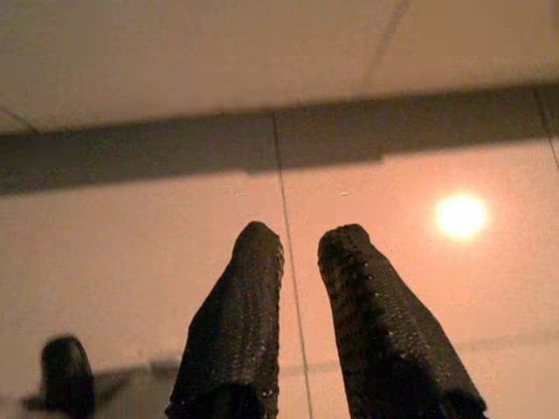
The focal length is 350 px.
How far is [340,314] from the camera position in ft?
0.268

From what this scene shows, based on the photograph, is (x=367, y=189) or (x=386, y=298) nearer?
(x=386, y=298)

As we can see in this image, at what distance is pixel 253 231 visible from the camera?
0.312 feet

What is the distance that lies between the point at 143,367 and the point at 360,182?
1.726ft

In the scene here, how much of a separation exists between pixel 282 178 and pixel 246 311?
24.92 inches

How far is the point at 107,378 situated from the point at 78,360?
5.9 centimetres

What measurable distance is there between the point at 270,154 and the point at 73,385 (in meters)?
0.534

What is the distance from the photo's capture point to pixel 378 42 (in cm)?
50.4

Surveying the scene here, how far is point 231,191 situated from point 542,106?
0.731 meters

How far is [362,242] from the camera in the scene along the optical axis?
0.281 ft

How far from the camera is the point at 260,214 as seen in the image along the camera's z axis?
67.4cm

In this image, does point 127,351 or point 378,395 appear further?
point 127,351

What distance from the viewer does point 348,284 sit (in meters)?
0.077

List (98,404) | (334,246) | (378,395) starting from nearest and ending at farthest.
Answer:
1. (378,395)
2. (334,246)
3. (98,404)

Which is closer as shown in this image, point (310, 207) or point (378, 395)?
point (378, 395)

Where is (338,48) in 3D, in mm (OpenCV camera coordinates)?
(88, -231, 506)

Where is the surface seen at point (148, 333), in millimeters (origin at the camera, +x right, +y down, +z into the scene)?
(-231, 225, 618)

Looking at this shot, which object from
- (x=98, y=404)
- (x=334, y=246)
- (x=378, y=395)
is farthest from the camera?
(x=98, y=404)

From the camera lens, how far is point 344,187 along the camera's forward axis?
693 mm

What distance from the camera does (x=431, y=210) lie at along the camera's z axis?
695 mm

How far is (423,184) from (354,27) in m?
0.366

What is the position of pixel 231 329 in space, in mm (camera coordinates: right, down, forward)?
(-8, 22, 61)

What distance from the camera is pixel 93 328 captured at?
61.9 cm
